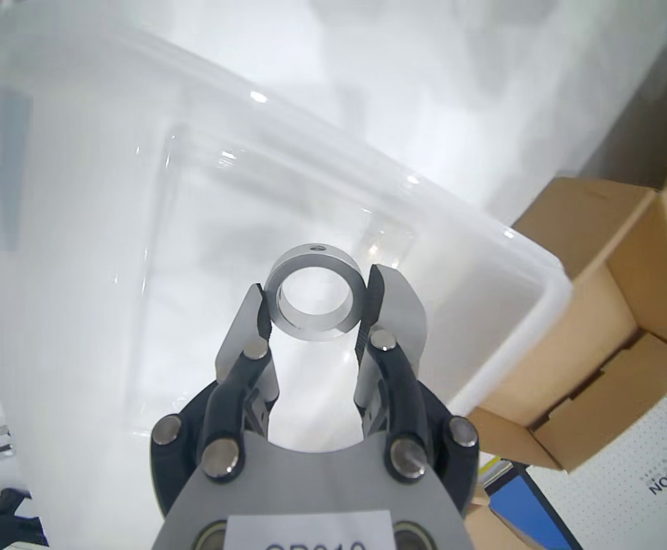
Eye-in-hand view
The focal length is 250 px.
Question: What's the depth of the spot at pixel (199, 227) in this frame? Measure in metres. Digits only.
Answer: 0.165

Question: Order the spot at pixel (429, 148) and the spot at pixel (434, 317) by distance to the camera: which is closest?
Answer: spot at pixel (429, 148)

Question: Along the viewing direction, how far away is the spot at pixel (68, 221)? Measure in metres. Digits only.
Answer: 0.149

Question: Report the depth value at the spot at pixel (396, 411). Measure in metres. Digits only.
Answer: 0.064

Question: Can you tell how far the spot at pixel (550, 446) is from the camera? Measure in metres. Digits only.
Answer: 0.313

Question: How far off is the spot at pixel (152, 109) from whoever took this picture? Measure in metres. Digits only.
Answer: 0.133

